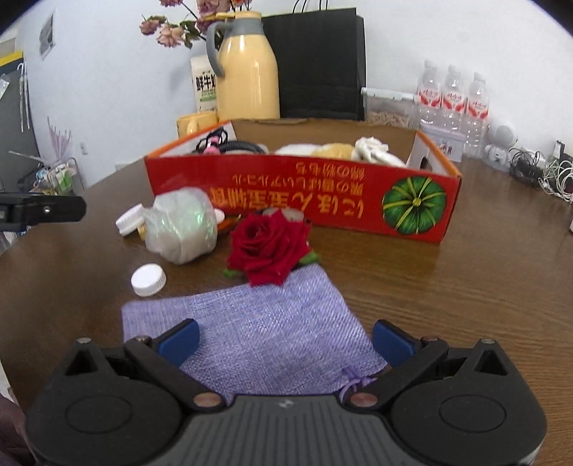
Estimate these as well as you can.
farther item, the shiny wrapped ball seen at x=182, y=223 vs the red cardboard box seen at x=322, y=197 = The red cardboard box.
which farther the purple woven pouch seen at x=258, y=329 vs point x=481, y=243 = Point x=481, y=243.
point x=473, y=341 camera distance = 14.5 centimeters.
true distance the red cardboard box seen at x=322, y=197 to the shiny wrapped ball seen at x=182, y=223 = 12.3 centimeters.
